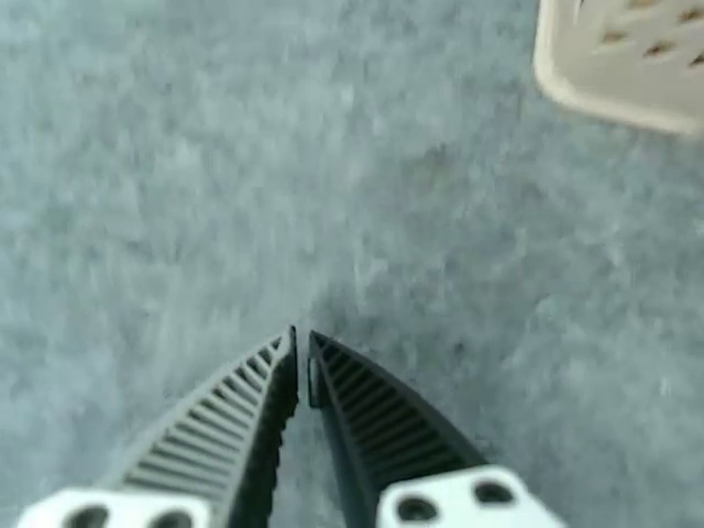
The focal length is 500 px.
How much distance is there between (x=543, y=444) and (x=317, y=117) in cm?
13.0

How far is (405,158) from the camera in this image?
0.562 ft

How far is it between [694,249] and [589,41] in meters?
0.08

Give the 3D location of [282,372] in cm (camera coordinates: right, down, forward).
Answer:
(-1.5, 2.3, 11.1)

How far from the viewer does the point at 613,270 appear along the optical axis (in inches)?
6.40

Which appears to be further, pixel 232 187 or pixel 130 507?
pixel 232 187

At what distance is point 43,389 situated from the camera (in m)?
0.15

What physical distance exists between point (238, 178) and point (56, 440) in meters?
0.10

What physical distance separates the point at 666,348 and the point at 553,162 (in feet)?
0.23

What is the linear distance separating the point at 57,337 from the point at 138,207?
48 millimetres

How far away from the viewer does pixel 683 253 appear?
16.5 cm

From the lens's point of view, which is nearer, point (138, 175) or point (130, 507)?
point (130, 507)

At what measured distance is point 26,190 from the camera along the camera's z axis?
0.17 metres

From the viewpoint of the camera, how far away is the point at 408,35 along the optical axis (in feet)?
0.61

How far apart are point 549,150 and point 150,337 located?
0.15 metres

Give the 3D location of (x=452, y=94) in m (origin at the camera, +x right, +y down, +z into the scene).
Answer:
(0.036, -0.062, 0.178)

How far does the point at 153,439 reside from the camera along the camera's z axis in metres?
0.09

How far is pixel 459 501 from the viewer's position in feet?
0.23

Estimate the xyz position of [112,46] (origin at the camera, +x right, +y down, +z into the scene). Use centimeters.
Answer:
(-8.8, -8.2, 18.4)

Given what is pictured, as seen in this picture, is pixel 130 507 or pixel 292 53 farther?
pixel 292 53

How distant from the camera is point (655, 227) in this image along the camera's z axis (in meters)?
0.17
